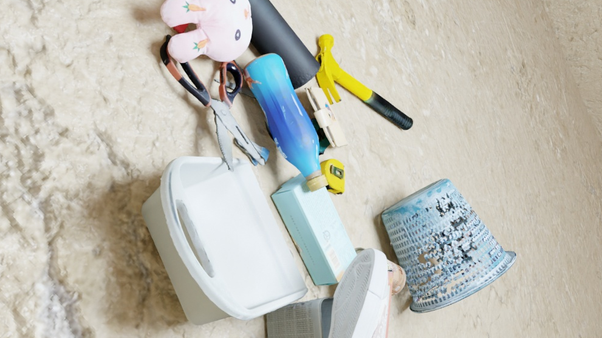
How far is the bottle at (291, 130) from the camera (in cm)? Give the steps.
Opposite edges: (257, 57), (319, 189)
True span across the view: about 22.4 cm
Apparent span = sqrt((319 - 257)^2 + (189 - 57)^2) = 146 px
Focal length: about 560 px
Distance from the camera = focal length * true span / apparent span = 560 * 22.4 / 146 = 85.9 cm
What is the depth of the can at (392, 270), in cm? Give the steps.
Opposite edges: (359, 247), (399, 293)
True span across the view: about 10.8 cm
Apparent span = sqrt((399 - 359)^2 + (293 - 247)^2) = 61 px
Distance from the camera = focal length * true span / apparent span = 560 * 10.8 / 61 = 99.1 cm
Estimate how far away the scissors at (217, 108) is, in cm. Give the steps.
Opposite edges: (167, 35), (265, 163)
True span across the view: about 22.7 cm
Apparent span = sqrt((265 - 167)^2 + (163 - 35)^2) = 161 px
Distance from the camera = focal length * true span / apparent span = 560 * 22.7 / 161 = 79.0 cm
